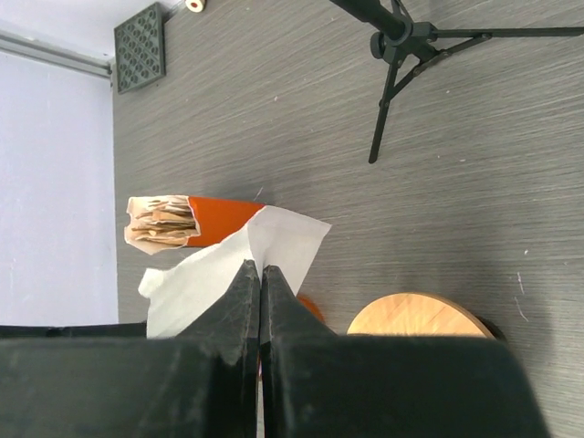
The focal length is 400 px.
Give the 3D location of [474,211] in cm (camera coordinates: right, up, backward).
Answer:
(15.6, 0.7, -34.5)

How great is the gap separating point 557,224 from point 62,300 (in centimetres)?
84.1

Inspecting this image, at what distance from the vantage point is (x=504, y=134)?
33.2 cm

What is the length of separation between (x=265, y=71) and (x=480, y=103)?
27.5 centimetres

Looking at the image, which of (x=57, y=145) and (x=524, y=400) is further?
(x=57, y=145)

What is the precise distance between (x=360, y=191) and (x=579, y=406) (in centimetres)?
24.9

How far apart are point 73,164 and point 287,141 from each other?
0.57 meters

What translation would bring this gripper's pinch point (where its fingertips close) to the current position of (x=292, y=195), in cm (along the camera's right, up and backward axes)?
(1.1, 4.8, -33.4)

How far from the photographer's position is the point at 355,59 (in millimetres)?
427

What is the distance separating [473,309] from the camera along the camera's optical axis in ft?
1.13

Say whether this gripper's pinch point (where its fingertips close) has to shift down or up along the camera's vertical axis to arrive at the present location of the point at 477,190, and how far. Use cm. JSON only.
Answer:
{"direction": "up", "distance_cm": 4.4}

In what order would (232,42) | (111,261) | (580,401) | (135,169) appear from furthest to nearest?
(111,261) → (135,169) → (232,42) → (580,401)

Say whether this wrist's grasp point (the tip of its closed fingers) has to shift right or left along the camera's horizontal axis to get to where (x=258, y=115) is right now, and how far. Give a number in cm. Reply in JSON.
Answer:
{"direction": "left", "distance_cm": 3.3}

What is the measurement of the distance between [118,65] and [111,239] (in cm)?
37.3

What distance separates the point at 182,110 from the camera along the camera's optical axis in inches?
25.30

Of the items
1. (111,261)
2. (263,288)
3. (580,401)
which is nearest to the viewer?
(263,288)

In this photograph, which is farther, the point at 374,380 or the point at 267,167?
the point at 267,167

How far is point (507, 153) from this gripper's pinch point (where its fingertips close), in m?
0.27

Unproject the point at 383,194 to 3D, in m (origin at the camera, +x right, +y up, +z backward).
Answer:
(0.091, 0.024, -0.402)

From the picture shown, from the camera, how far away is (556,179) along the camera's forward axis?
309 millimetres

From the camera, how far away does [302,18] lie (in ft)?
1.56

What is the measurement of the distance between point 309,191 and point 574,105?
0.832 feet

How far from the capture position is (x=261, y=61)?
0.52 metres

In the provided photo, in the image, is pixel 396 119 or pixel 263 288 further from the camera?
pixel 396 119

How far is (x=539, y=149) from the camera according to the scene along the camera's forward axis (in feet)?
1.03

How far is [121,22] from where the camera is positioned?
0.73m

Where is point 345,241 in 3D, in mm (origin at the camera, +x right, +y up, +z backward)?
(57, -24, -431)
